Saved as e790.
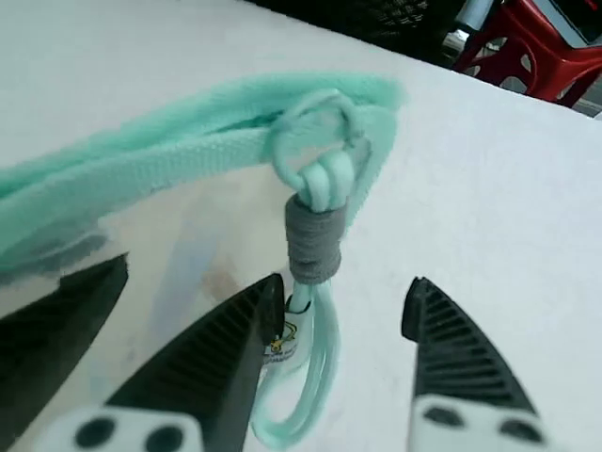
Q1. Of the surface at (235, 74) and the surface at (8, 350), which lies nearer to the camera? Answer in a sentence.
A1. I'd say the surface at (8, 350).

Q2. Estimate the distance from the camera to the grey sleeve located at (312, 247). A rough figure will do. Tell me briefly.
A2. Looks like 0.12 meters.

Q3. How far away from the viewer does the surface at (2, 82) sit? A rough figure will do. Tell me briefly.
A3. Somewhere near 0.33 meters.

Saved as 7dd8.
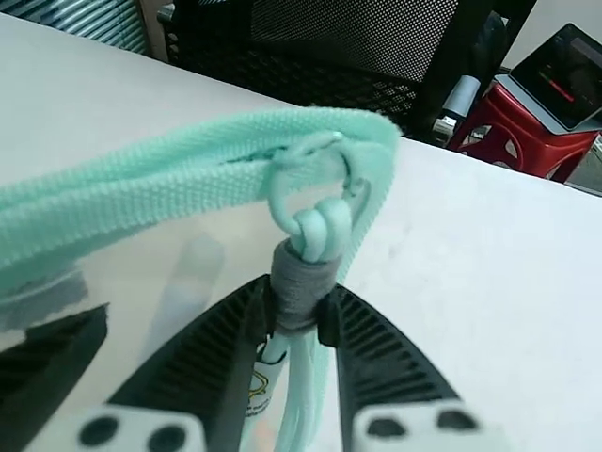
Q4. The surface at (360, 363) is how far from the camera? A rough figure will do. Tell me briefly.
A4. Somewhere near 0.10 meters.

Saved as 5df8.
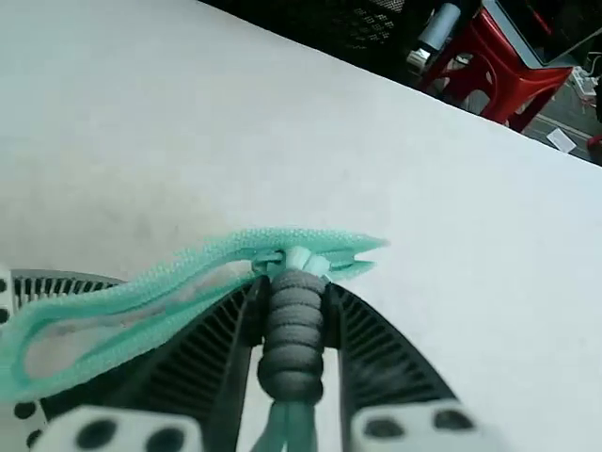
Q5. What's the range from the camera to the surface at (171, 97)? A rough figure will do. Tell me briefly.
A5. 0.38 meters or so.

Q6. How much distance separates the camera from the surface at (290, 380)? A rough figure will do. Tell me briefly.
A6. Approximately 0.11 meters.

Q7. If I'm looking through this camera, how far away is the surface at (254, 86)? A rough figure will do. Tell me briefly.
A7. 0.40 meters.

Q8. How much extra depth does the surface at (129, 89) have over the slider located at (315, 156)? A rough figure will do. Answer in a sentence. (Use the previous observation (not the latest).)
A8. It's 0.28 meters deeper.

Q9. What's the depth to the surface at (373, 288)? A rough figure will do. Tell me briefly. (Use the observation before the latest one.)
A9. 0.31 meters.

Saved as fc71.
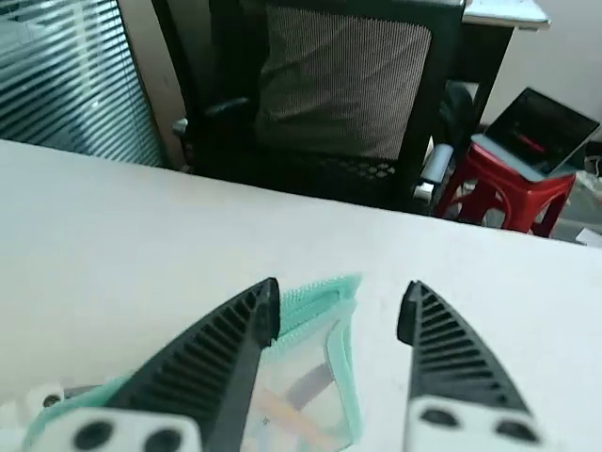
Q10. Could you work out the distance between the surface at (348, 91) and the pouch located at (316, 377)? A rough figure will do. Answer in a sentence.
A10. I get 0.50 meters.

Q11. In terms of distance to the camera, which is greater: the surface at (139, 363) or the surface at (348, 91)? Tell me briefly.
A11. Looks like the surface at (348, 91).

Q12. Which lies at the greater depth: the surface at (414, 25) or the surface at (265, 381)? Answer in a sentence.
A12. The more distant is the surface at (414, 25).

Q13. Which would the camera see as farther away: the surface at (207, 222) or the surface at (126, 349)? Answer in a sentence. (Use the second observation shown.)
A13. It's the surface at (207, 222).

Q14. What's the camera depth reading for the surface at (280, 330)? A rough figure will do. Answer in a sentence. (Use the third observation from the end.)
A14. That's 0.14 meters.

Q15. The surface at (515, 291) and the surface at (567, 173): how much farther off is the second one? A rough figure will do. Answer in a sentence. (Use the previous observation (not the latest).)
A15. It's 0.07 meters farther away.

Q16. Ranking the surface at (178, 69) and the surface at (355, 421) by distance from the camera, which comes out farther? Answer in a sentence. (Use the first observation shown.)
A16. The surface at (178, 69) is the more distant one.

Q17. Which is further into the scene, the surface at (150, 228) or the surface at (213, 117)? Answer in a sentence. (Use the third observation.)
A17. The surface at (213, 117), it's more distant.

